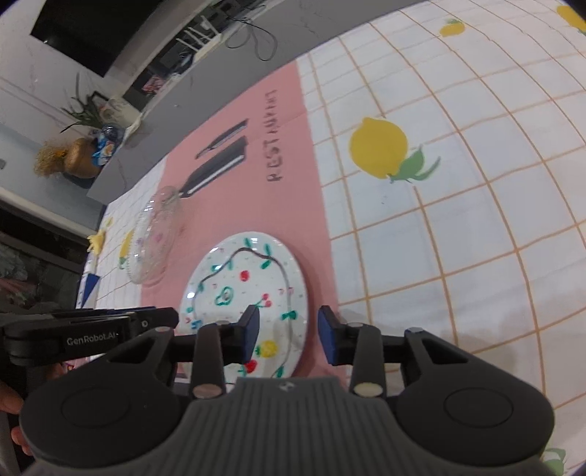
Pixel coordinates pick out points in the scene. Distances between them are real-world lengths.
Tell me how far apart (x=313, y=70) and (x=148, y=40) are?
148.0 centimetres

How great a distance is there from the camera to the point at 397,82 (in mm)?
204

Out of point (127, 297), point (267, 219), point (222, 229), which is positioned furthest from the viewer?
point (127, 297)

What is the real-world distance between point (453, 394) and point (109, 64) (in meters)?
1.835

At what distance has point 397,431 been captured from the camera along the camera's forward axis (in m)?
0.041

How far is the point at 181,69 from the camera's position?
3.874ft

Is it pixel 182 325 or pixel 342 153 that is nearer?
pixel 342 153

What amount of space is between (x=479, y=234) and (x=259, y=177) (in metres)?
0.205

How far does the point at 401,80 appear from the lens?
0.203 meters

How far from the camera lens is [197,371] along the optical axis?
63mm

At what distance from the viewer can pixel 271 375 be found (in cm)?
17.4

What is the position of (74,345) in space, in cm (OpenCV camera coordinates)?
(-11.7, 5.4, 10.9)

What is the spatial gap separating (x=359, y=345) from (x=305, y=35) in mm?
1356

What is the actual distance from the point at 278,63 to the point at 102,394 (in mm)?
1417

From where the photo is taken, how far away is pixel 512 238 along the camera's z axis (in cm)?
12.0

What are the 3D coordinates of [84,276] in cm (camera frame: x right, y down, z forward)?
(-48.2, 6.9, 51.3)

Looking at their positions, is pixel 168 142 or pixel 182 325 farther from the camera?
pixel 168 142

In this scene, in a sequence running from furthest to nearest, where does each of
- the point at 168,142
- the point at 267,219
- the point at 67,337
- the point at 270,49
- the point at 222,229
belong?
1. the point at 168,142
2. the point at 270,49
3. the point at 222,229
4. the point at 267,219
5. the point at 67,337

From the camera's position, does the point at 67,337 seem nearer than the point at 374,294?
Yes

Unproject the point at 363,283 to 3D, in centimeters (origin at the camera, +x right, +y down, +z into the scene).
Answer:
(4.8, 2.3, 17.0)

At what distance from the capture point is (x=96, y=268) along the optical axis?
1.790 feet

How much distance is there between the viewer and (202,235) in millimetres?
294

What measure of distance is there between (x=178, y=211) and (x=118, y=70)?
5.293 feet
